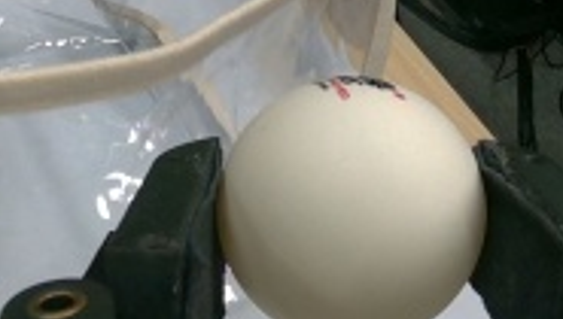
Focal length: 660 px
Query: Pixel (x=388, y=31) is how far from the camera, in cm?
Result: 27.1 cm
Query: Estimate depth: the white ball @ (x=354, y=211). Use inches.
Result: 3.0 in
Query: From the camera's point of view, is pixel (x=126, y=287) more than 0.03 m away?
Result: yes
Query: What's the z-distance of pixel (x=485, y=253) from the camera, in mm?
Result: 89 mm
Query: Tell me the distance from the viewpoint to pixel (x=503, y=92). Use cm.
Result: 155.3 cm
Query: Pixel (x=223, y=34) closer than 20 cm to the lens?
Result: yes
